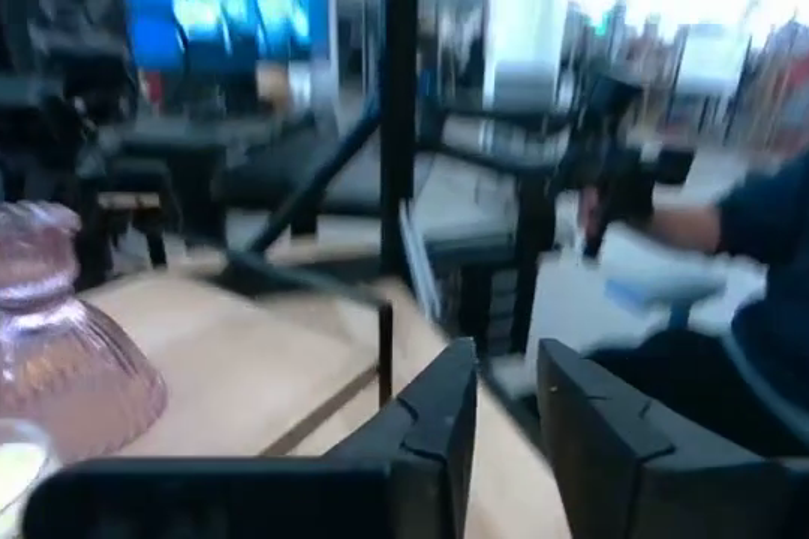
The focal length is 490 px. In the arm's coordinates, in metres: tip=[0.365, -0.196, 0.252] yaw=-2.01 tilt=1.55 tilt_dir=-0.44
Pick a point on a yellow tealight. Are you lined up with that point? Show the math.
Yellow tealight: at (11, 461)
Going straight down, the gripper lands: below the image
Error right in the image ≈ -0.140 m
Error up in the image ≈ 0.017 m
Image right, in the arm's axes = (cos(yaw), sin(yaw)) = (cos(-2.01), sin(-2.01)) = (-0.425, -0.905)
Image up, in the arm's axes = (-sin(yaw), cos(yaw)) = (0.905, -0.425)
Move = error right * image right + error up * image up = -0.140 * (-0.425, -0.905) + 0.017 * (0.905, -0.425) = (0.075, 0.119) m
Goal = tip + move = (0.365, -0.196) + (0.075, 0.119) = (0.440, -0.077) m
Distance to move = sqrt(0.075^2 + 0.119^2) = 0.141 m
Lined up (within 0.02 m)? 0.141 >= 0.02, so no
